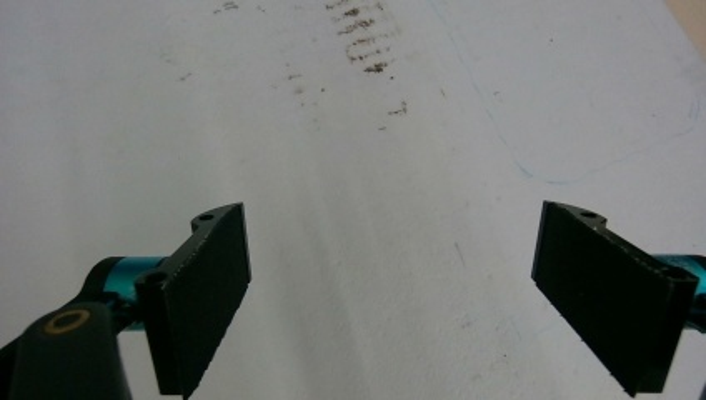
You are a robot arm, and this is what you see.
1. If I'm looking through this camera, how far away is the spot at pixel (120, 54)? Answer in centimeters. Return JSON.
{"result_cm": 22}
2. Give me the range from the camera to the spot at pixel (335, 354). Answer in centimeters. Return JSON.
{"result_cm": 19}
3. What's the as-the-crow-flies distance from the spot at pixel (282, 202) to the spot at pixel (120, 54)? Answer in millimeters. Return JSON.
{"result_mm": 133}
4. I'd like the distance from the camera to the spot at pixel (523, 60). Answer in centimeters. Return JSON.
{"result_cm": 26}
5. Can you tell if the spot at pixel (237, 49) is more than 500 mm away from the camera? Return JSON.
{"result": false}
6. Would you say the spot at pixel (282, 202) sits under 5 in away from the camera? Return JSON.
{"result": false}
